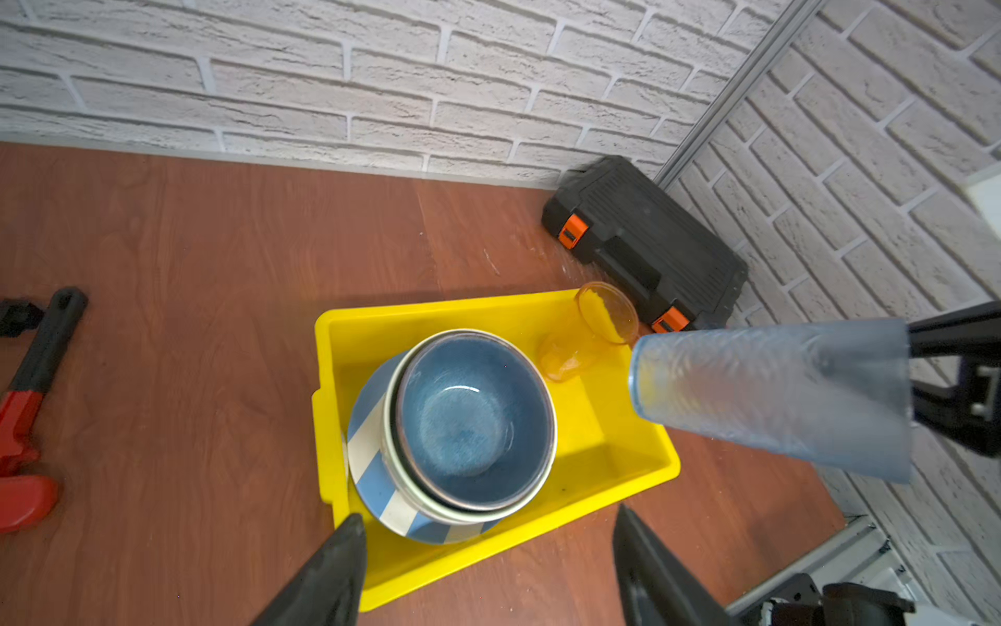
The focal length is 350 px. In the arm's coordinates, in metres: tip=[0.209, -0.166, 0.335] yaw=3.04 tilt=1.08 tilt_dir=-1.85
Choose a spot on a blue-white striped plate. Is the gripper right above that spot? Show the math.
Blue-white striped plate: pixel (401, 518)
Spot straight below the gripper: (385, 562)
Gap right in the image ≈ 0.001 m
Gap up in the image ≈ 0.027 m
Image right, in the arm's axes = (cos(yaw), sin(yaw)) = (cos(3.04), sin(3.04)) = (-0.995, 0.101)
Image up, in the arm's axes = (-sin(yaw), cos(yaw)) = (-0.101, -0.995)
Move = gap right · image right + gap up · image up = 0.001 · (-0.995, 0.101) + 0.027 · (-0.101, -0.995) = (-0.004, -0.027) m
Target = tip + move = (0.209, -0.166) + (-0.004, -0.027) = (0.205, -0.193) m
Length of the move = √((-0.004)² + (-0.027)²) = 0.027 m
Lined up (within 0.02 m)? 0.027 ≥ 0.02, so no
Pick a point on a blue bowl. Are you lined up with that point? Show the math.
Blue bowl: pixel (474, 418)
Spot straight below the gripper: (385, 562)
Gap right in the image ≈ 0.061 m
Gap up in the image ≈ 0.111 m
Image right, in the arm's axes = (cos(yaw), sin(yaw)) = (cos(3.04), sin(3.04)) = (-0.995, 0.101)
Image up, in the arm's axes = (-sin(yaw), cos(yaw)) = (-0.101, -0.995)
Move = gap right · image right + gap up · image up = 0.061 · (-0.995, 0.101) + 0.111 · (-0.101, -0.995) = (-0.072, -0.104) m
Target = tip + move = (0.209, -0.166) + (-0.072, -0.104) = (0.137, -0.270) m
Length of the move = √((-0.072)² + (-0.104)²) = 0.126 m
Lined up (within 0.02 m)? 0.126 ≥ 0.02, so no
